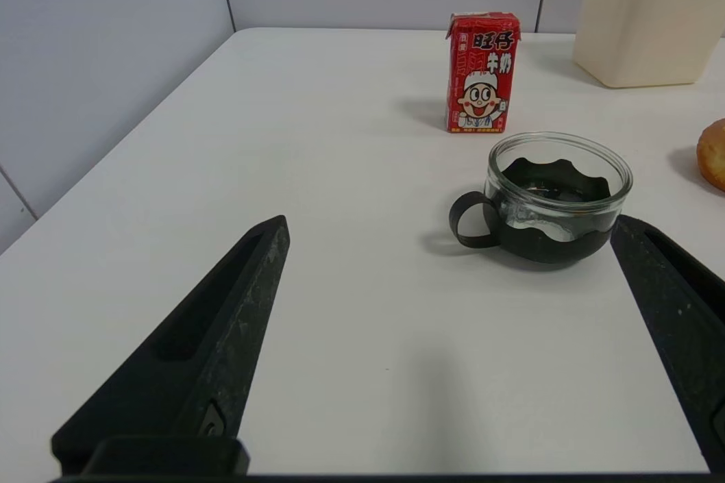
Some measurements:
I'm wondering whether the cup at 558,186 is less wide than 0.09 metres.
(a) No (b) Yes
b
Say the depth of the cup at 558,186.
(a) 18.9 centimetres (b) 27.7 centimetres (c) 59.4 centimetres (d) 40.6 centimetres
b
